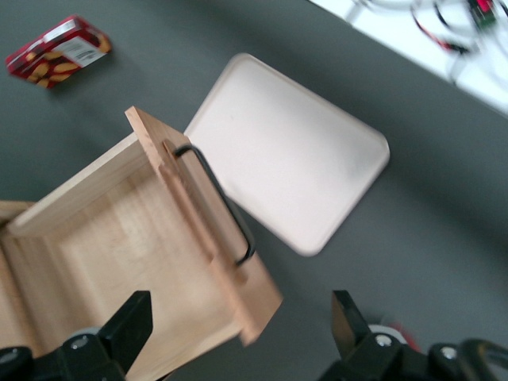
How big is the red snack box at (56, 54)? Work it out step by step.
True size ≈ 21.1 cm
Edge pixels: (20, 77), (96, 29)
Apparent size = √((96 − 20)² + (77 − 29)²) = 90 px
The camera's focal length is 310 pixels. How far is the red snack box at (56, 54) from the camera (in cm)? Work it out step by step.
Distance = focal length × true size / apparent size = 310 × 21.1 / 90 = 72.7 cm
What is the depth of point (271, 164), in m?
0.624
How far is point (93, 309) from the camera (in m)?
0.427
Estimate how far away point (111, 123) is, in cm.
72.5
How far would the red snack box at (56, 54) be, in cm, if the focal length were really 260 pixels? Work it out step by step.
Distance = focal length × true size / apparent size = 260 × 21.1 / 90 = 61.0 cm
